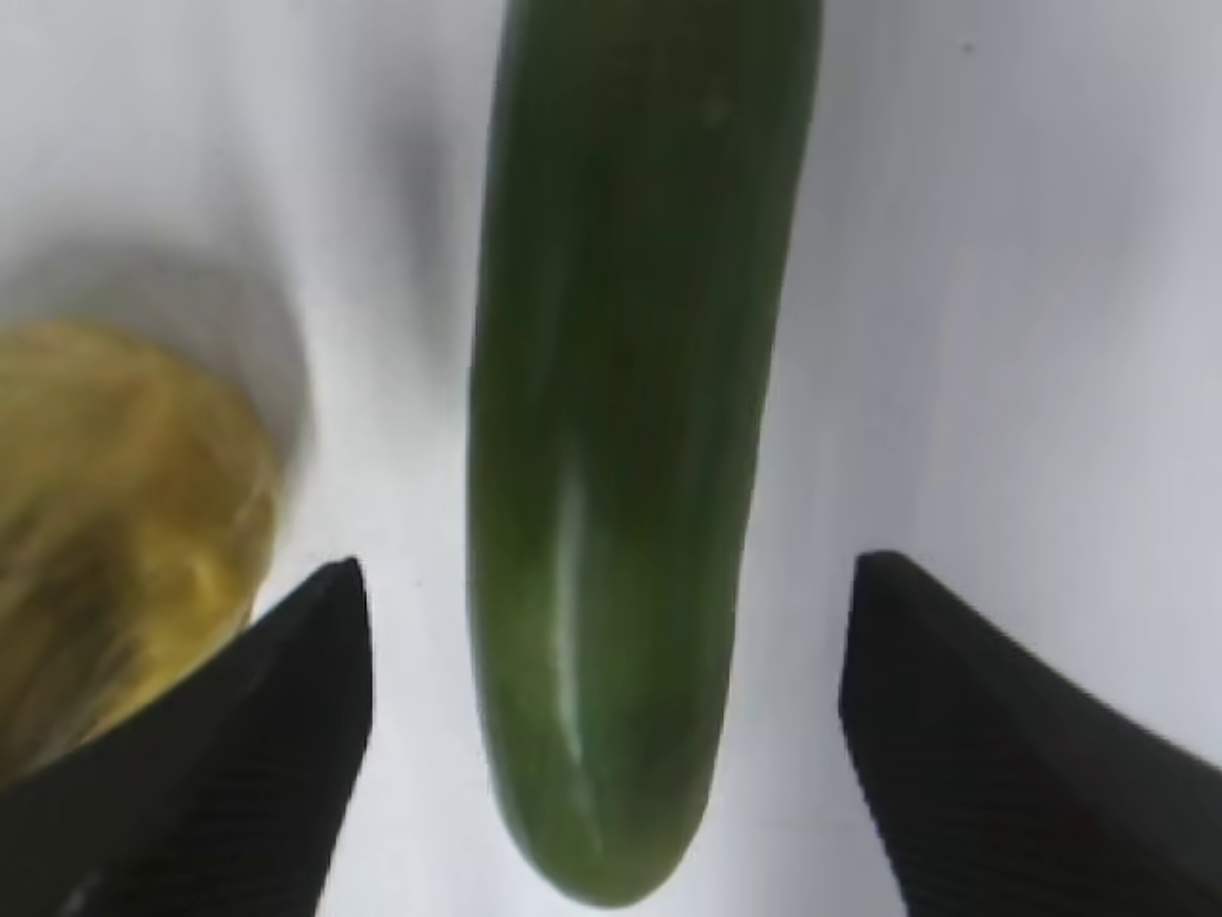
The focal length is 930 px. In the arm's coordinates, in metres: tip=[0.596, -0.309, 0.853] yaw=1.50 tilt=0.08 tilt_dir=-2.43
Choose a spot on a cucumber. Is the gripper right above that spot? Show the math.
Cucumber: pixel (613, 478)
Going straight down, the gripper lands at: (610, 560)
Offset right in the picture ≈ 0.001 m
Offset up in the picture ≈ 0.013 m
Picture right, in the arm's axes = (cos(yaw), sin(yaw)) = (cos(1.50), sin(1.50)) = (0.071, 0.997)
Picture up, in the arm's axes = (-sin(yaw), cos(yaw)) = (-0.997, 0.071)
Move = offset right × picture right + offset up × picture up = 0.001 × (0.071, 0.997) + 0.013 × (-0.997, 0.071) = (-0.013, 0.002) m
Target = tip + move = (0.596, -0.309) + (-0.013, 0.002) = (0.583, -0.307) m
Length of the move = √((-0.013)² + 0.002²) = 0.013 m
Lined up (within 0.02 m)? 0.013 < 0.02, so yes
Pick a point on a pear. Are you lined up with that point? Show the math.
Pear: pixel (113, 516)
Going straight down, the gripper lands at: (610, 560)
Offset right in the picture ≈ -0.065 m
Offset up in the picture ≈ 0.011 m
Picture right, in the arm's axes = (cos(yaw), sin(yaw)) = (cos(1.50), sin(1.50)) = (0.071, 0.997)
Picture up, in the arm's axes = (-sin(yaw), cos(yaw)) = (-0.997, 0.071)
Move = offset right × picture right + offset up × picture up = -0.065 × (0.071, 0.997) + 0.011 × (-0.997, 0.071) = (-0.016, -0.064) m
Target = tip + move = (0.596, -0.309) + (-0.016, -0.064) = (0.580, -0.373) m
Length of the move = √((-0.016)² + (-0.064)²) = 0.066 m
Lined up (within 0.02 m)? 0.066 ≥ 0.02, so no
